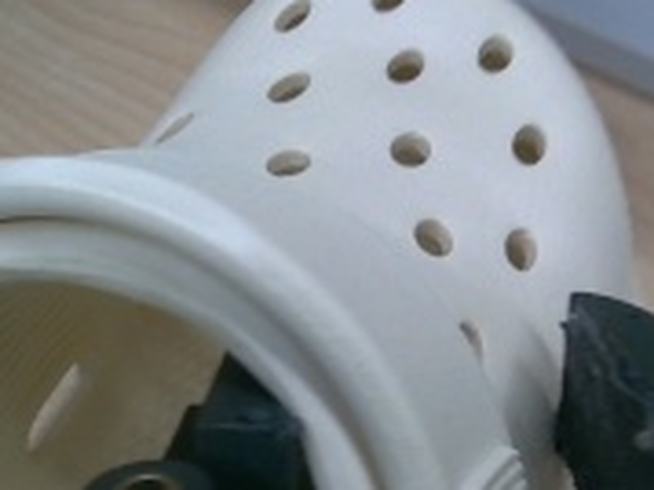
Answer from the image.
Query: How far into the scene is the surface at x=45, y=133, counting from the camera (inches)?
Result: 9.3
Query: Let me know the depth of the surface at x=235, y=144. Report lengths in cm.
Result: 11.5
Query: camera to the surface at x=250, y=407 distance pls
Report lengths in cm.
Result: 7.6
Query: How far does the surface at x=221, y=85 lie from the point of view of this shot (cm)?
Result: 13.7
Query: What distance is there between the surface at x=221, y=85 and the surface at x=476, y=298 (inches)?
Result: 2.5
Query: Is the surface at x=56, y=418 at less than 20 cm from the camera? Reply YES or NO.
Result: YES
